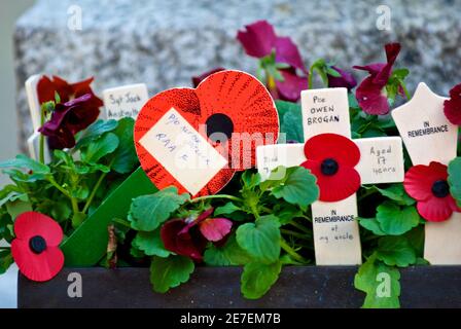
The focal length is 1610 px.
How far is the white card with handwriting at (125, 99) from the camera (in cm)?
125.1
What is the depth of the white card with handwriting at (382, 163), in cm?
113.1
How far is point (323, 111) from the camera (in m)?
1.131
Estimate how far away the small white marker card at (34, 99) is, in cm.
126.0
